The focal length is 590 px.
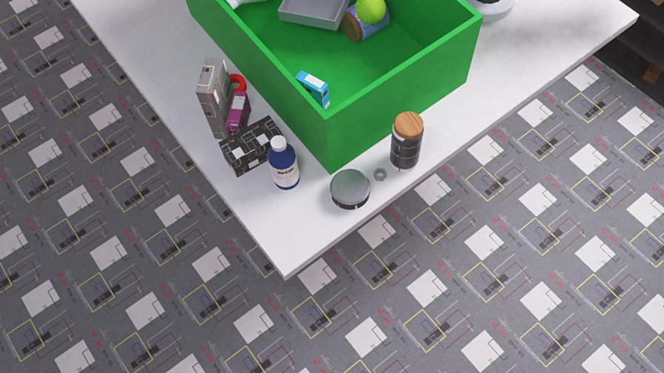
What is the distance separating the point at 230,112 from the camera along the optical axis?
4.245ft

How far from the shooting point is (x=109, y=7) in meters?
1.546

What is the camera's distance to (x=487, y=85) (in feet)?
4.541

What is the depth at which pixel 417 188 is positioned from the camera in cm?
218.1

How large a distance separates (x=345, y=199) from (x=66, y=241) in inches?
53.60

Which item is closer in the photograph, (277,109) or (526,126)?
(277,109)

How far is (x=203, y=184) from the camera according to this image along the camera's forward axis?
87.62 inches

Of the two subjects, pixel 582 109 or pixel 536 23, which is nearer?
pixel 536 23

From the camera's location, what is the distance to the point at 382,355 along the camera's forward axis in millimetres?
1914

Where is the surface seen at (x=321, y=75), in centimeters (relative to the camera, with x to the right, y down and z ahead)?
(-2.6, -26.7, 141.4)

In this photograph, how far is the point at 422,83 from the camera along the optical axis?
49.13 inches

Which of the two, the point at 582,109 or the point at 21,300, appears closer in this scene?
the point at 21,300

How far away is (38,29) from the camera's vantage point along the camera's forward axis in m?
2.611

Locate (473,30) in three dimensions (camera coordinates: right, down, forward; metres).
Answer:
(0.290, -0.320, 1.213)

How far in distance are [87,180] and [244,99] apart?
121.5 centimetres

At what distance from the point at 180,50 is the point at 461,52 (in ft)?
2.260

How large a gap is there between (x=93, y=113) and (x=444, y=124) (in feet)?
5.323
